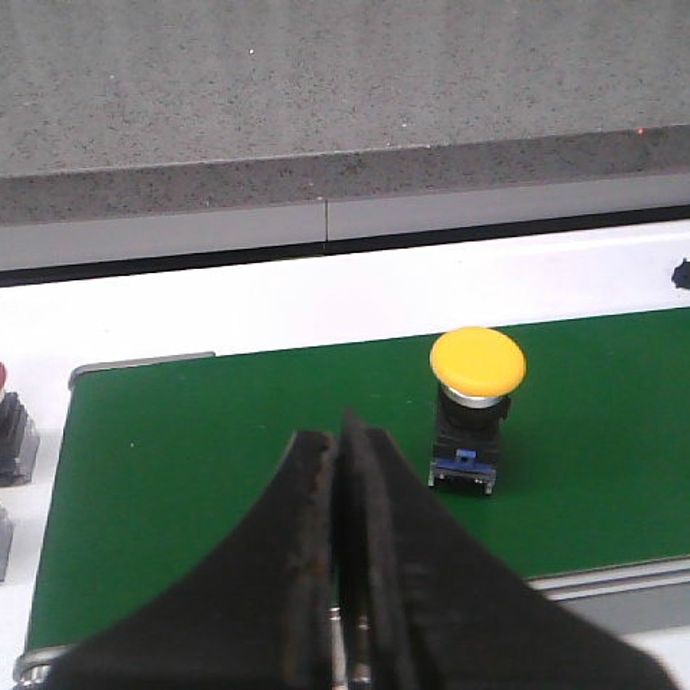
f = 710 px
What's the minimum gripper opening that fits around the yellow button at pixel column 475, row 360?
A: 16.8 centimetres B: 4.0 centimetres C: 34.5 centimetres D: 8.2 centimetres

B

